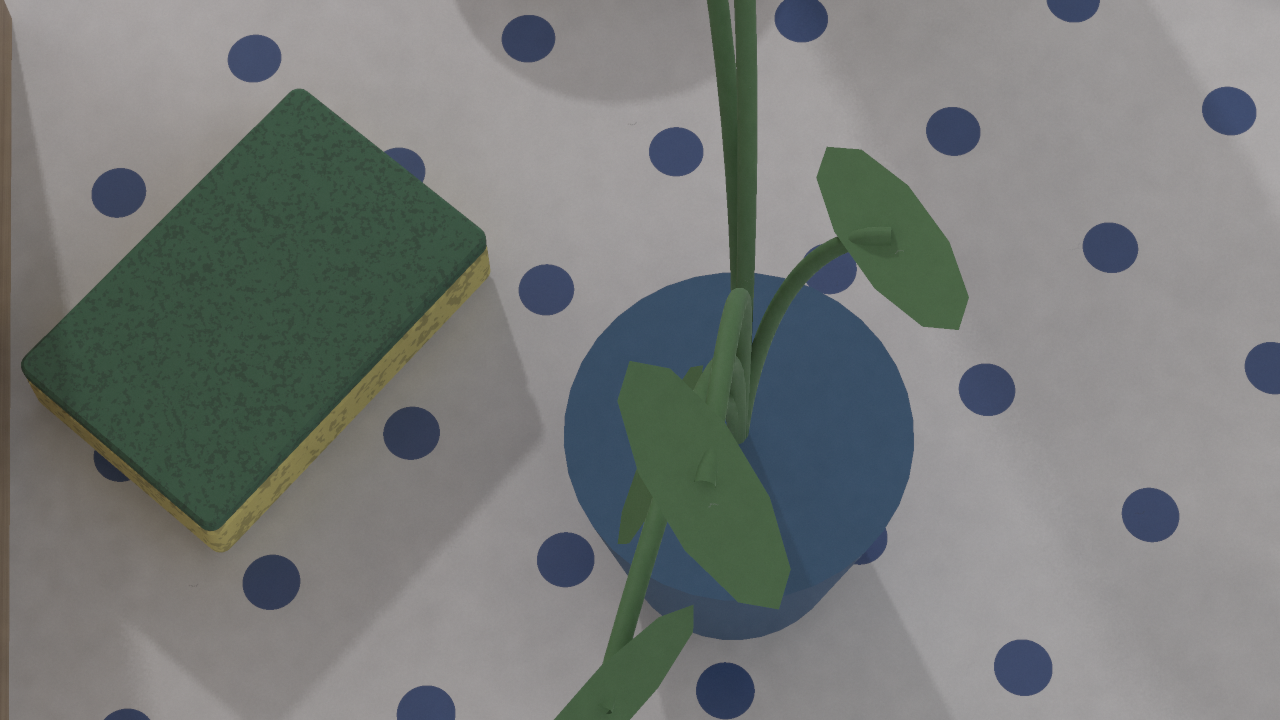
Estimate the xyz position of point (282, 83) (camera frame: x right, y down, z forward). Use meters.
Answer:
(-0.101, -0.078, 0.830)

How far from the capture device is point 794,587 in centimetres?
69.4

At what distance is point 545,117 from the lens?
0.825 m

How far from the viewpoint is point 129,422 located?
0.766m

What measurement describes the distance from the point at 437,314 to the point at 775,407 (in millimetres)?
121

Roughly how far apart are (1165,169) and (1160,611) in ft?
0.423

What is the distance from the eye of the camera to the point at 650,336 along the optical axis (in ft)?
2.355

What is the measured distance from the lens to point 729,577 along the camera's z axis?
509 mm

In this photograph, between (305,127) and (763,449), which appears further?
(305,127)

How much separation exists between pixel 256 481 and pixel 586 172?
133 mm

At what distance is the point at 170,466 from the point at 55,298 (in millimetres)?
74

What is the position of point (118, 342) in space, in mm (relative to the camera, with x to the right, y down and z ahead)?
(-138, -5, 774)

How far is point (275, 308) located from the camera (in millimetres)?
777

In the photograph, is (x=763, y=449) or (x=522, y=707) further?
(x=522, y=707)

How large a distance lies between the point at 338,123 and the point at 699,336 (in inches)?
5.45

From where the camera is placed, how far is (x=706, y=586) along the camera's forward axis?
27.32 inches

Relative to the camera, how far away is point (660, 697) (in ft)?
2.502

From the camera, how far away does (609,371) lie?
71.4 cm

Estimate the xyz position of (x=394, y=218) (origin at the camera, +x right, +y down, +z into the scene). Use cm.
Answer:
(-6.6, -3.8, 78.7)
